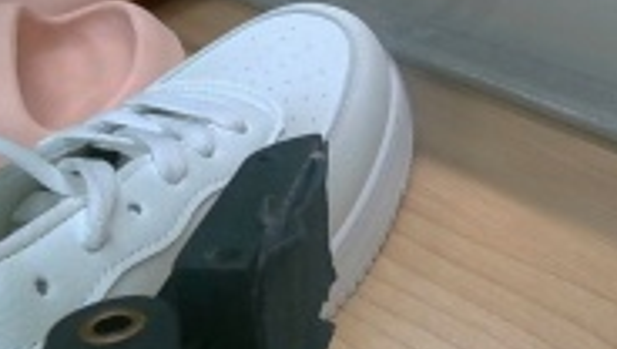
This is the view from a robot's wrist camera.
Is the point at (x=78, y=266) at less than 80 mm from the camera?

no

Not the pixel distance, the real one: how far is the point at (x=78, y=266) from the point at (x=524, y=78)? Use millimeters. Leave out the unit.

207

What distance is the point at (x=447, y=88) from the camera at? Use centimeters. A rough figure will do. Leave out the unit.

32

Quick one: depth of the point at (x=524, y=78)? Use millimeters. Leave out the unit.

304

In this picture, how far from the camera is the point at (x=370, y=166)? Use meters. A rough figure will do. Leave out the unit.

0.25

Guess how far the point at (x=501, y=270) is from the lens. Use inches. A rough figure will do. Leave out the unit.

10

